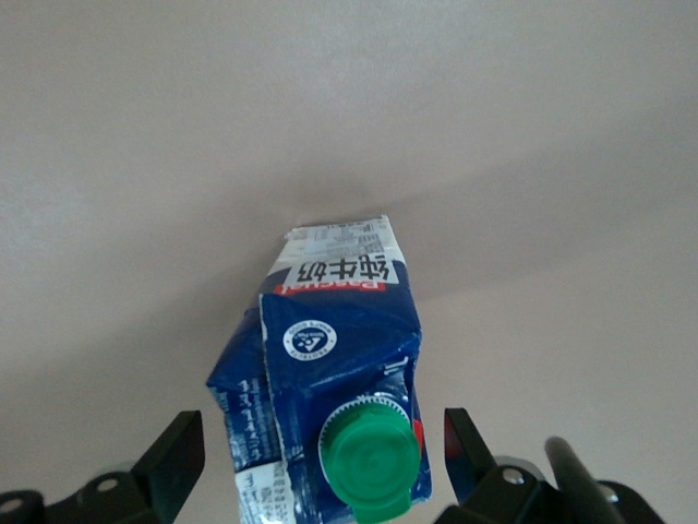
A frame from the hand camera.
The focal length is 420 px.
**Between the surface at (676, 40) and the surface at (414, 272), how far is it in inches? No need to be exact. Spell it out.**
Nine inches

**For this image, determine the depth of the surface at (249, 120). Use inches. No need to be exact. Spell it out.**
Eleven inches

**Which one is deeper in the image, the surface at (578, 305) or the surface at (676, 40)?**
The surface at (578, 305)

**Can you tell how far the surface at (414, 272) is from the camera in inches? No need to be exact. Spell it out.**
Thirteen inches

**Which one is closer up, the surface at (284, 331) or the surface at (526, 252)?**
The surface at (284, 331)

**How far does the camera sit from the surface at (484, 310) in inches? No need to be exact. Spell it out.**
Fourteen inches

